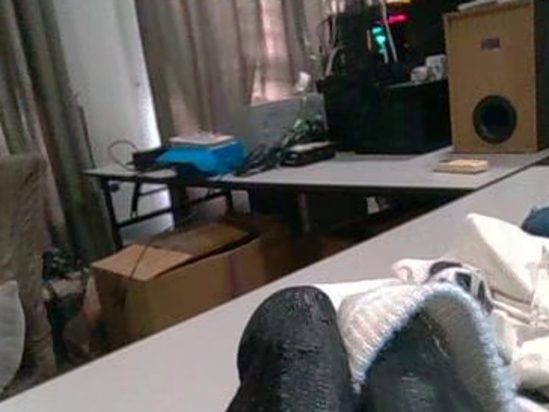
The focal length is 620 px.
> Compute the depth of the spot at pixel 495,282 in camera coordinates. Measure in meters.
Around 0.532m
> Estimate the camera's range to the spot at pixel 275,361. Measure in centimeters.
Around 6.9cm
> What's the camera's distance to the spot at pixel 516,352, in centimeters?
Around 43.8cm
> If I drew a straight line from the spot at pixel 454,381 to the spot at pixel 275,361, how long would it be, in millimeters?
Around 22mm
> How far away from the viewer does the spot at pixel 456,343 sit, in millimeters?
Around 79mm
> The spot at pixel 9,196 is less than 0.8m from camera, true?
Nope
